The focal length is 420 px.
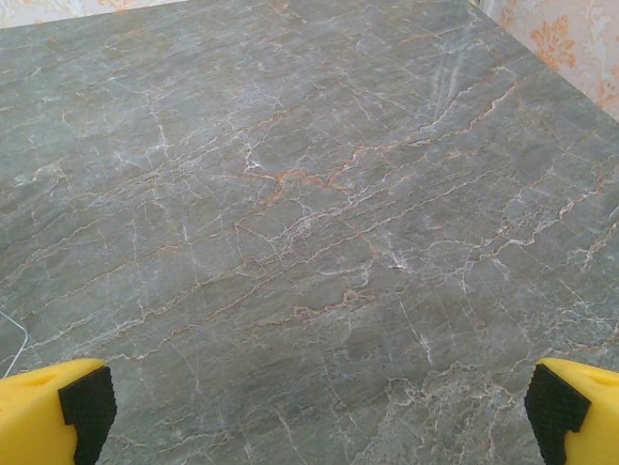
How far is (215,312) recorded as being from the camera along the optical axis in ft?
0.597

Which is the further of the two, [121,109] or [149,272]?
[121,109]

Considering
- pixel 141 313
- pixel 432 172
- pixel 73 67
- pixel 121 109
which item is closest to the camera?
pixel 141 313

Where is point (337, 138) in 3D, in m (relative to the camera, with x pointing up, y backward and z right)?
(0.057, -0.250, 0.017)

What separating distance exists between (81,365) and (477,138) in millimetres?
231

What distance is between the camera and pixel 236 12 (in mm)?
365

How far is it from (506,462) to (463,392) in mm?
25

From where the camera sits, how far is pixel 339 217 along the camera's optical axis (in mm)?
211

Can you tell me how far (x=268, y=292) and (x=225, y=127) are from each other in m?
0.124

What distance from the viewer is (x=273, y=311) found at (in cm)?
18.1

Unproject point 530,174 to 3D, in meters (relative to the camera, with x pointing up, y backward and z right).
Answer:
(0.032, -0.224, 0.121)

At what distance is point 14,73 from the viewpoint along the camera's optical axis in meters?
0.316

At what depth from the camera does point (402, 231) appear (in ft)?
0.669

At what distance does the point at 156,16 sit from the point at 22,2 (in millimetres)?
110

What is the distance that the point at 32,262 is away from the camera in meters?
0.204

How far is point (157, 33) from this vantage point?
34.6 cm

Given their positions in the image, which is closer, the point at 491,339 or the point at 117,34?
the point at 491,339

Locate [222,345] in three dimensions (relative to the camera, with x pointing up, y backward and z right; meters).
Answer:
(-0.046, -0.172, -0.035)

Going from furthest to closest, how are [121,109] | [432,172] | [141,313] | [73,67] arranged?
[73,67], [121,109], [432,172], [141,313]

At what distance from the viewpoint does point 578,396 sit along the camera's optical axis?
76mm

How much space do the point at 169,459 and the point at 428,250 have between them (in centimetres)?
13.5

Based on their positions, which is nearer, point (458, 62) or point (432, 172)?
point (432, 172)

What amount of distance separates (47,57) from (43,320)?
24.7 centimetres
